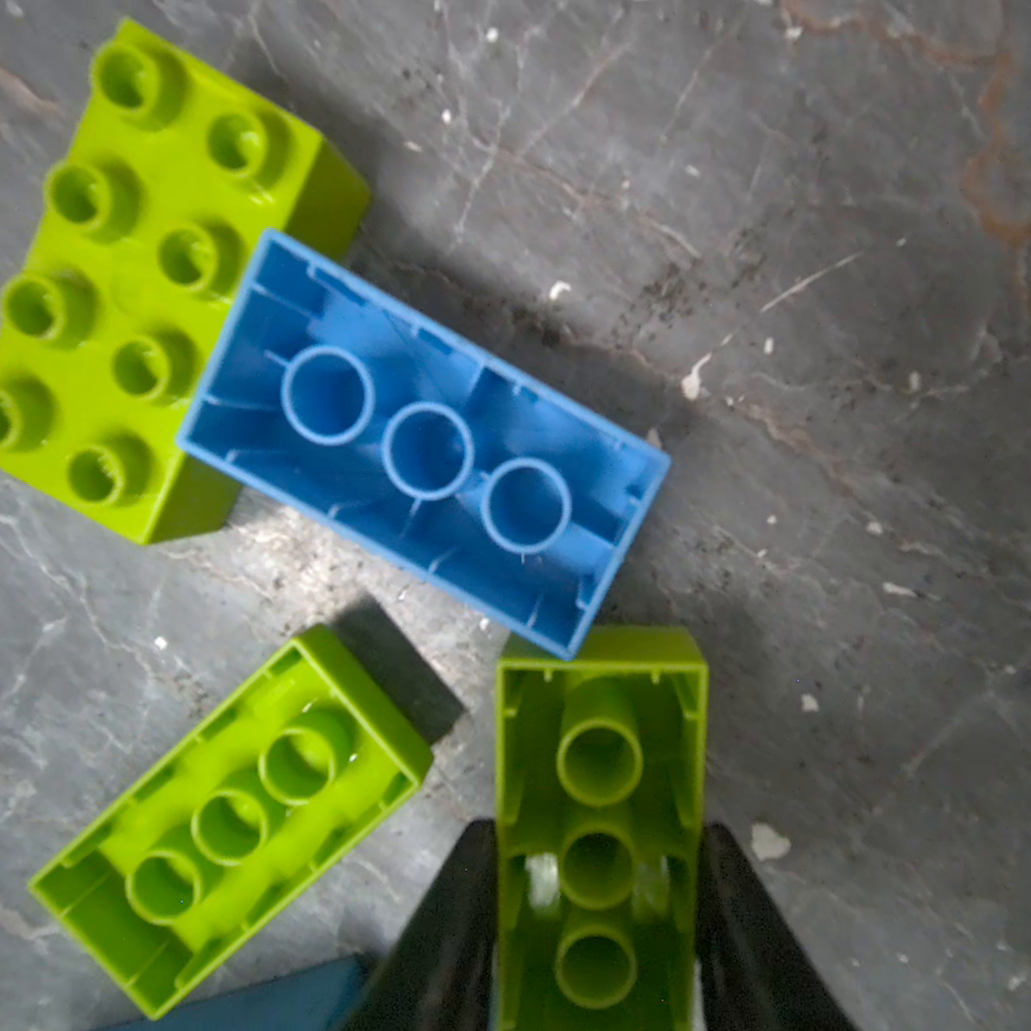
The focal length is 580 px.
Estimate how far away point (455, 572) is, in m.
0.087
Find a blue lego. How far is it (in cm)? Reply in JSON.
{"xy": [424, 442], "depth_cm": 8.9}
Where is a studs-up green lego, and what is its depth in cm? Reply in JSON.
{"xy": [136, 277], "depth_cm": 8.4}
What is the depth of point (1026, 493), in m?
0.106
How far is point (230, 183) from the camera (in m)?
0.081
